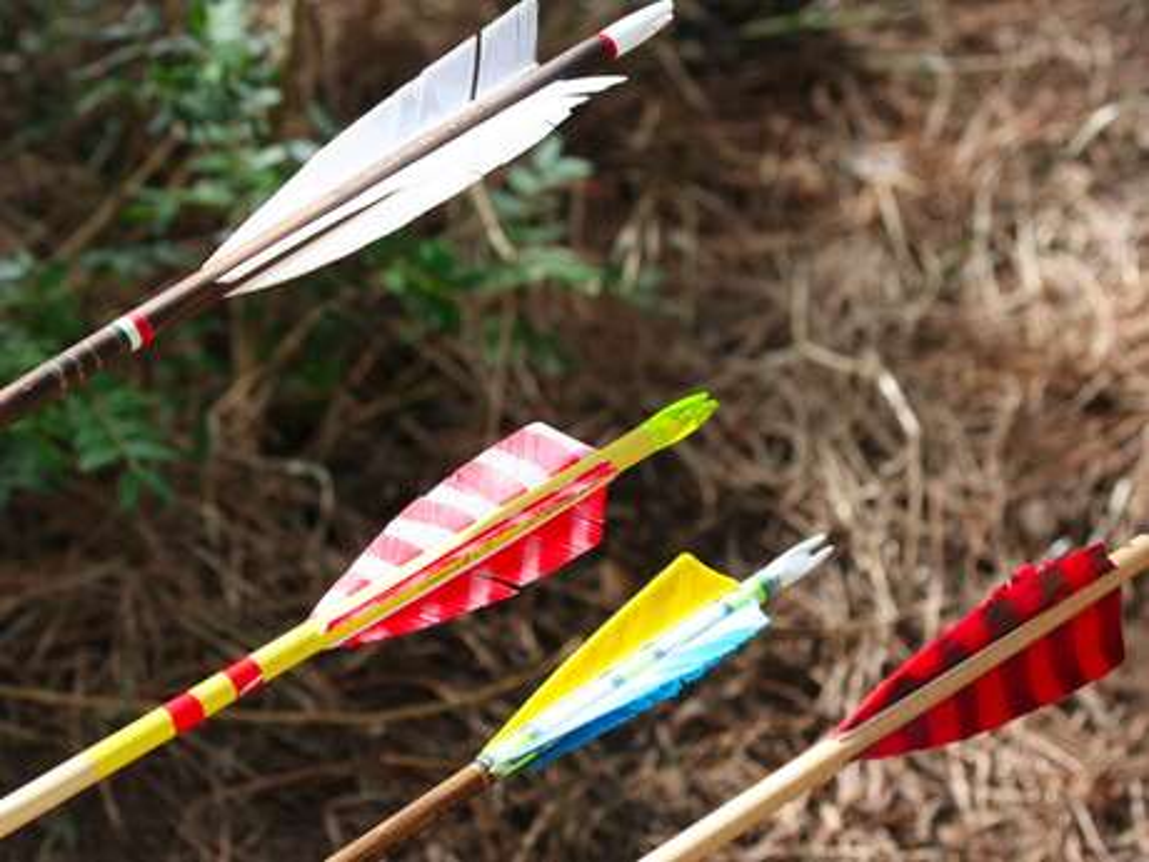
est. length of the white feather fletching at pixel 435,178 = 0.139 meters
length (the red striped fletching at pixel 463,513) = 0.102 meters
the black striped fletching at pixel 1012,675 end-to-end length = 0.097 meters
